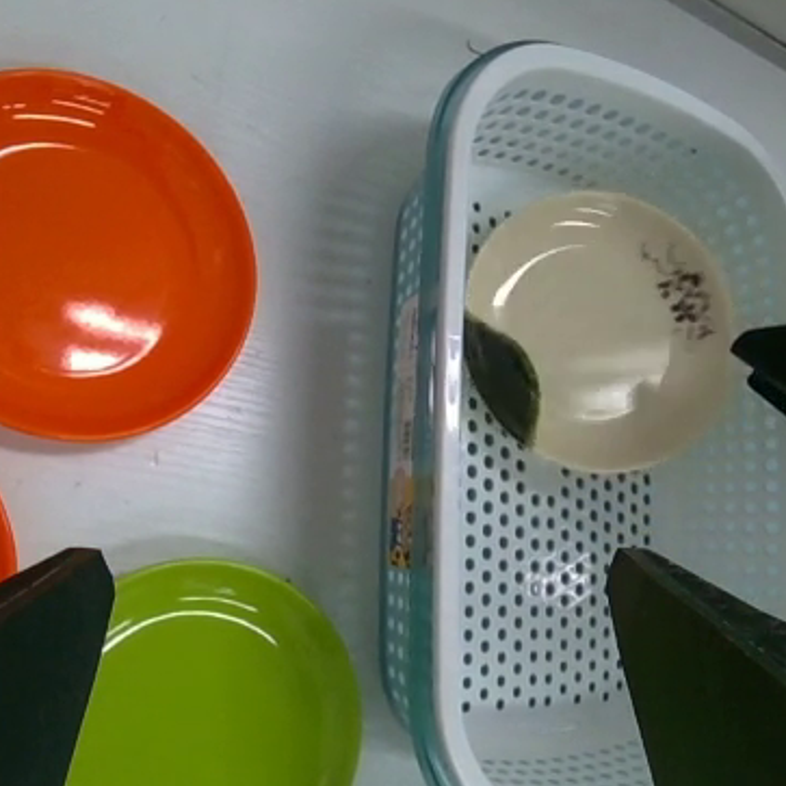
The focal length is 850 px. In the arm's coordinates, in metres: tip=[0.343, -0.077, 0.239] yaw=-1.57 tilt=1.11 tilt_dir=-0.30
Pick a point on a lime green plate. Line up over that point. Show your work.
Lime green plate: at (217, 752)
Where the gripper would land: (97, 579)
Gap right in the image ≈ 0.053 m
Gap up in the image ≈ -0.074 m
Image right, in the arm's axes = (cos(yaw), sin(yaw)) = (cos(-1.57), sin(-1.57)) = (0.001, -1.000)
Image up, in the arm's axes = (-sin(yaw), cos(yaw)) = (1.000, 0.001)
Move = gap right × image right + gap up × image up = 0.053 × (0.001, -1.000) + (-0.074) × (1.000, 0.001) = (-0.074, -0.053) m
New position = tip + move = (0.343, -0.077) + (-0.074, -0.053) = (0.269, -0.130) m
Length of the move = √((-0.074)² + (-0.053)²) = 0.091 m
Lined up before the move (within 0.02 m)? 0.091 ≥ 0.02, so no
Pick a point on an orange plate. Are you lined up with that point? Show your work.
Orange plate: at (59, 245)
Where the gripper would land: (97, 579)
Gap right in the image ≈ -0.022 m
Gap up in the image ≈ 0.135 m
Image right, in the arm's axes = (cos(yaw), sin(yaw)) = (cos(-1.57), sin(-1.57)) = (0.001, -1.000)
Image up, in the arm's axes = (-sin(yaw), cos(yaw)) = (1.000, 0.001)
Move = gap right × image right + gap up × image up = -0.022 × (0.001, -1.000) + 0.135 × (1.000, 0.001) = (0.135, 0.022) m
New position = tip + move = (0.343, -0.077) + (0.135, 0.022) = (0.478, -0.055) m
Length of the move = √(0.135² + 0.022²) = 0.137 m
Lined up (within 0.02 m)? 0.137 ≥ 0.02, so no
